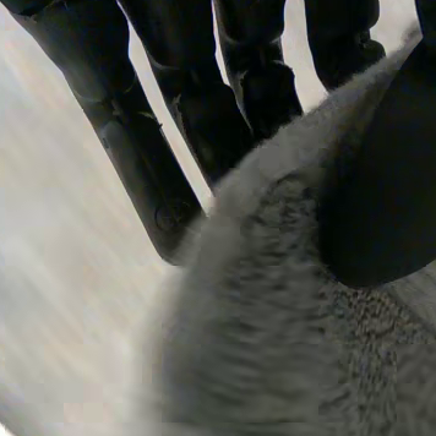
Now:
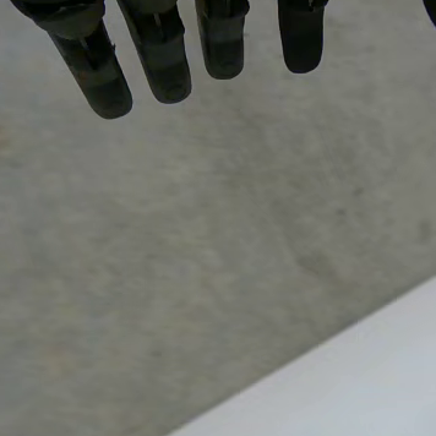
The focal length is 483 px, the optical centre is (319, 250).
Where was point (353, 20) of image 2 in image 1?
out of view
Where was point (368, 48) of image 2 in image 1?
out of view
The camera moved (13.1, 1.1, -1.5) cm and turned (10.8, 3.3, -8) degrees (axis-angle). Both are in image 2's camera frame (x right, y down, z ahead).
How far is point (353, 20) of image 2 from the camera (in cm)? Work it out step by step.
In image 1: out of view, so can't triangulate
Depth ≈ 68.8 cm
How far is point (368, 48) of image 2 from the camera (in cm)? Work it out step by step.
In image 1: out of view, so can't triangulate
Depth ≈ 69.6 cm
